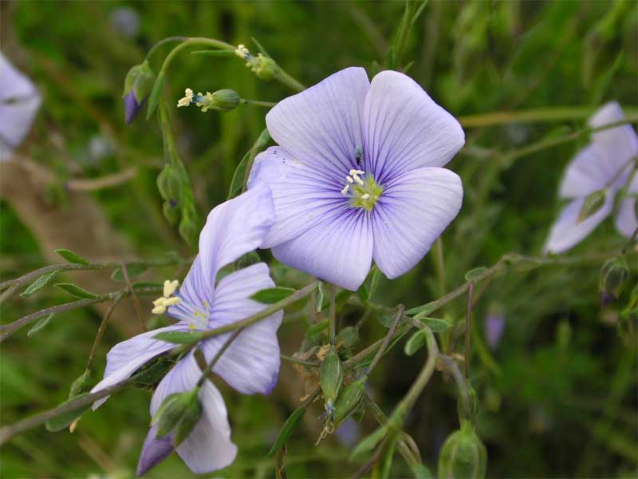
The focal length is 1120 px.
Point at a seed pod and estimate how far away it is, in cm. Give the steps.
Position in the image: (331, 378)
Edges: (331, 416), (332, 346)
Size in pixels = sqrt((332 - 331)^2 + (416 - 346)^2) = 70 px
Real size ≈ 1.1 cm
Distance = focal length * real size / size in pixels = 1120 * 1.1 / 70 = 17.6 cm
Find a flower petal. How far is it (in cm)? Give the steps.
Position in the image: (250, 342)
Edges: (242, 269), (250, 393)
Size in pixels = sqrt((250 - 242)^2 + (393 - 269)^2) = 124 px
Real size ≈ 1.9 cm
Distance = focal length * real size / size in pixels = 1120 * 1.9 / 124 = 17.2 cm
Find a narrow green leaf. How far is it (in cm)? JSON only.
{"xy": [287, 429], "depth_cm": 18.1}
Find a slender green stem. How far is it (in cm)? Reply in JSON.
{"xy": [332, 314], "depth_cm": 18.3}
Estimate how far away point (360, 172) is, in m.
0.21
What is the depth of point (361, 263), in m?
0.19
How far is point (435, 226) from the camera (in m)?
0.18
